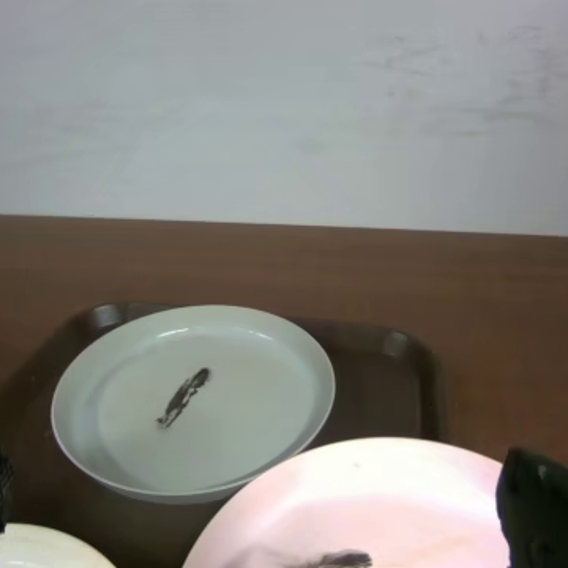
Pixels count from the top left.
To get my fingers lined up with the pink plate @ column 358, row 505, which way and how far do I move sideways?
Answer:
Approximately 2.3 inches to the right.
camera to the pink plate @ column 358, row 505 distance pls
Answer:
Roughly 11.0 inches.
